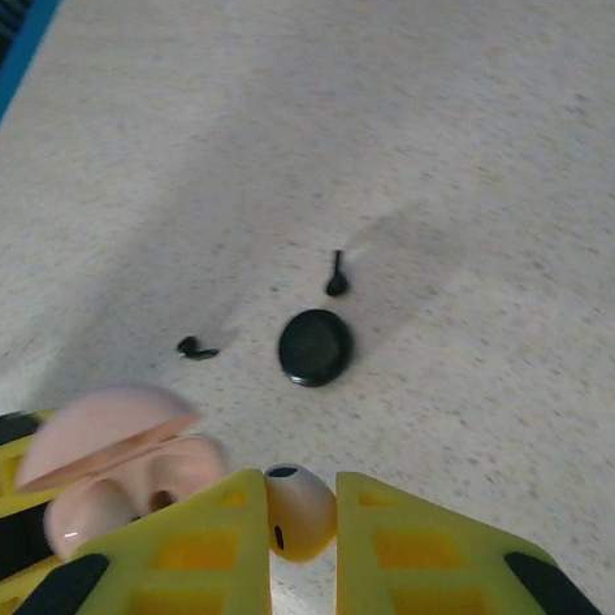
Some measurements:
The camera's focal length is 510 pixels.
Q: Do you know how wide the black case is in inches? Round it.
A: 2
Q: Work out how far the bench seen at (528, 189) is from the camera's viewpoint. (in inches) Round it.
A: 12
